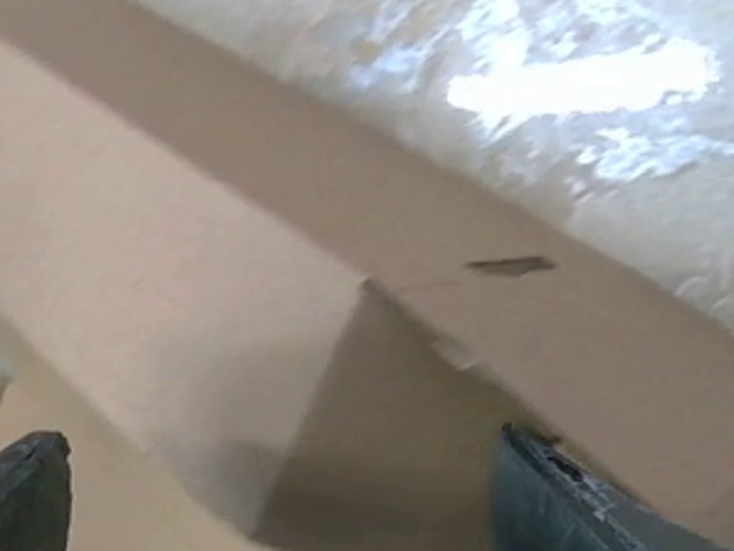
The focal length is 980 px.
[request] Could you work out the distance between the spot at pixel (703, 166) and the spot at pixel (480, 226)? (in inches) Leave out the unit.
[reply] 1.8
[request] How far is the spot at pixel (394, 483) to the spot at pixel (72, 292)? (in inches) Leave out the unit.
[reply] 2.8
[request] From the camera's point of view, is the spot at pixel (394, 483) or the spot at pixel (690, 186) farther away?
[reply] spot at pixel (690, 186)
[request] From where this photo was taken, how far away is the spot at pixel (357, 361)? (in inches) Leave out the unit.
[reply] 5.8
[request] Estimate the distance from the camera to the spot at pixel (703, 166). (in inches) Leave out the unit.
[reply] 8.0
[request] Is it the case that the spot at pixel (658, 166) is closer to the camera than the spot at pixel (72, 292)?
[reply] no
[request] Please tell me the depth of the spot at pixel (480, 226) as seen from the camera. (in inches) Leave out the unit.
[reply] 7.9
